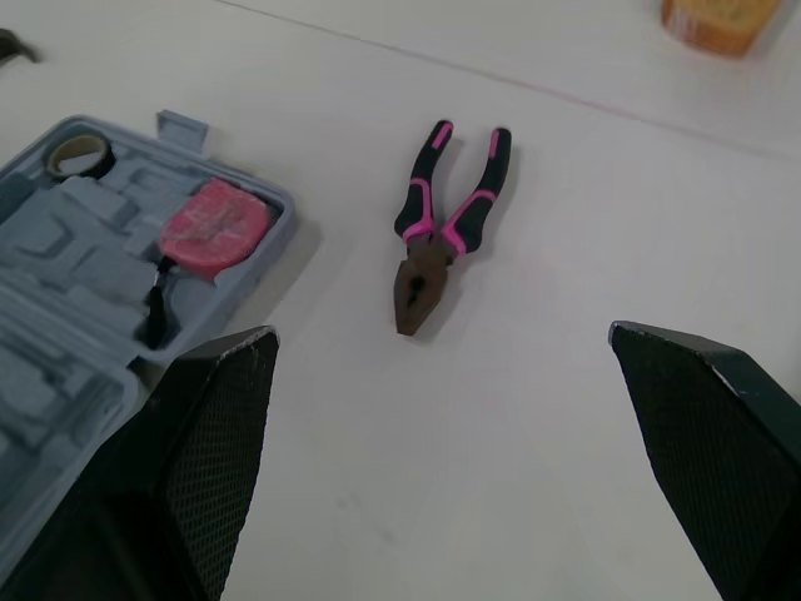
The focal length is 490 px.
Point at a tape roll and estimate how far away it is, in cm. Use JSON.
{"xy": [88, 153], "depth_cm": 33.4}
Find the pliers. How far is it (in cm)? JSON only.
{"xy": [432, 251], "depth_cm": 26.0}
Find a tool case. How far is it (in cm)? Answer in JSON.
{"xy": [79, 237], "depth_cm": 29.7}
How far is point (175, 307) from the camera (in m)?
0.264
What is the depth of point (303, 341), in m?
0.254
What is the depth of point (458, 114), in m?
0.333
